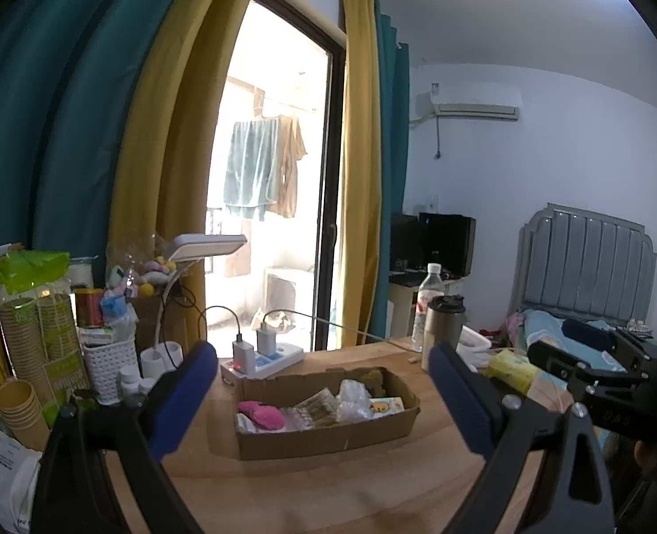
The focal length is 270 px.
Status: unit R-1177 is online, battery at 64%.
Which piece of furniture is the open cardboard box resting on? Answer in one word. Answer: Table
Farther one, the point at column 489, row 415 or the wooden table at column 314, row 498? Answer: wooden table at column 314, row 498
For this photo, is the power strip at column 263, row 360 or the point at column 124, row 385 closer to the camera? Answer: point at column 124, row 385
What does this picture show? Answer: Robot gripper arms reach over a wooden table holding an open box of small items, with a curtained glass door and a bed in the background.
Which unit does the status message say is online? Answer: Unit R-1177
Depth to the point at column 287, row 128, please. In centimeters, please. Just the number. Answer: 174.9
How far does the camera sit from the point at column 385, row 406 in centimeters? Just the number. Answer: 36.6
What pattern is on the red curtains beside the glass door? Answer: They're plain teal and yellow, not red
